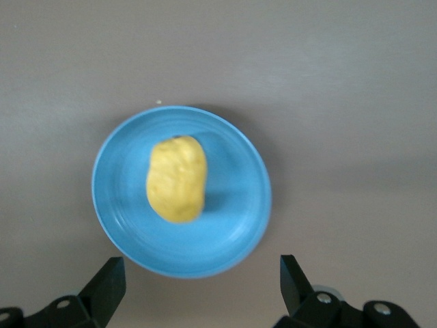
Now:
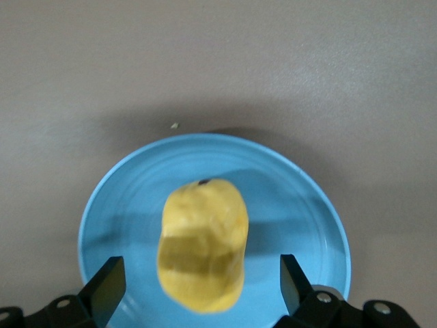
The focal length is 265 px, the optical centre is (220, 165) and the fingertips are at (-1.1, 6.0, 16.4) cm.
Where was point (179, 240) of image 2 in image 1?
[160, 171]
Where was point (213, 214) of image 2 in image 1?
[182, 155]
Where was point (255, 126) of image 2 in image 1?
[218, 103]
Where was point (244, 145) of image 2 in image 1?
[206, 115]
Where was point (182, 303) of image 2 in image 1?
[161, 213]
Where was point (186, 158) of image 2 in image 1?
[167, 122]
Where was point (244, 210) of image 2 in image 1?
[203, 155]
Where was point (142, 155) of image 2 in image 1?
[137, 120]
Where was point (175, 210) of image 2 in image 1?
[158, 152]
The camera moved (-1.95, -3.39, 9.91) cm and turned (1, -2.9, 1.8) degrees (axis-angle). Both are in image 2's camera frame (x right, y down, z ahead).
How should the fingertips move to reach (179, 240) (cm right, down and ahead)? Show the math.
Same point in image 1: (160, 171)
Lens distortion: small
Corrected for the turn = (160, 171) rotated by (-1, 2.9, -1.8) degrees = (174, 177)
Shift in y = 177 - 240 = -63 px
Pixels from centre = 177 - 165 = 12 px
Depth = (focal length * move down - pixels from centre * move ahead) / shift = (265 * (-3.39) - 12 * 9.91) / (-63) = (-898.35 - 118.92) / (-63) = -1017.27 / (-63) = 16.1 cm
Right of the camera = (x - centre x) * depth / focal length = (179 - 220) * 16.1 / 265 = -2.5 cm
Down from the camera = (y - centre y) * depth / focal length = (240 - 165) * 16.1 / 265 = 4.6 cm
From the fingertips = (right, down, depth) - fingertips = (-2.5, 4.6, 16.1) - (-1.1, 6.0, 16.4) = (-1.4, -1.4, -0.3) cm
If I closed now, would that point be between the fingertips? maybe
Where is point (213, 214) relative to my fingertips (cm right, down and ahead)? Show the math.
Same point in image 1: (182, 155)
Lens distortion: small
Corrected for the turn = (182, 155) rotated by (-1, 2.9, -1.8) degrees = (195, 161)
Shift in y = 161 - 214 = -53 px
Pixels from centre = 161 - 165 = -4 px
Depth = (focal length * move down - pixels from centre * move ahead) / shift = (265 * (-3.39) - (-4) * 9.91) / (-53) = (-898.35 - (-39.64)) / (-53) = -858.71 / (-53) = 16.2 cm
Right of the camera = (x - centre x) * depth / focal length = (213 - 220) * 16.2 / 265 = -0.4 cm
Down from the camera = (y - centre y) * depth / focal length = (214 - 165) * 16.2 / 265 = 3.0 cm
From the fingertips = (right, down, depth) - fingertips = (-0.4, 3.0, 16.2) - (-1.1, 6.0, 16.4) = (0.7, -3.0, -0.2) cm
If I closed now, would that point be between the fingertips? no
